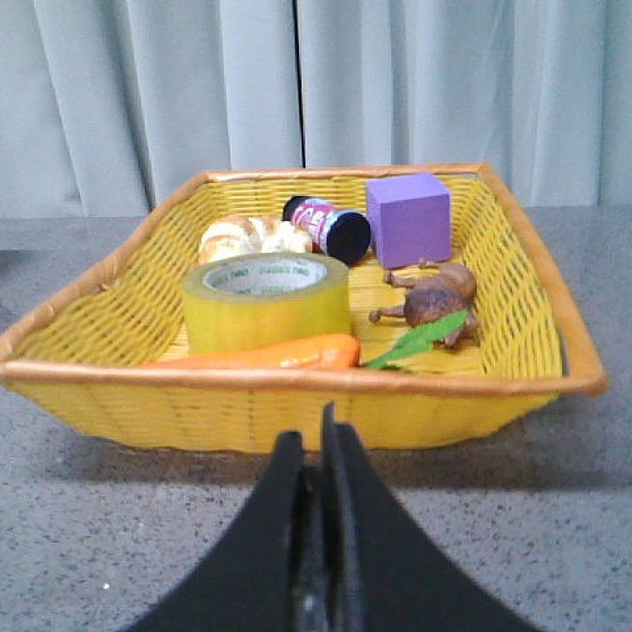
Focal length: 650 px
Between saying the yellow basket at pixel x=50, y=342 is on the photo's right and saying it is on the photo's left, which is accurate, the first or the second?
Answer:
The second.
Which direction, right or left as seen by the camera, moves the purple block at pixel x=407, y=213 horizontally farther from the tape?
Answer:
Right.
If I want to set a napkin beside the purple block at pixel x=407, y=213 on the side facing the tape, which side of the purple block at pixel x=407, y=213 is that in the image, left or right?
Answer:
Left.
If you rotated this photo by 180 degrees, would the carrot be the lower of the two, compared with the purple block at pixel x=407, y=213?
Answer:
No.
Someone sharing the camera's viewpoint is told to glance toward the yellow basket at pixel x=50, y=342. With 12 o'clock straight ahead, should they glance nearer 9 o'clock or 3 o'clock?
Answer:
9 o'clock.
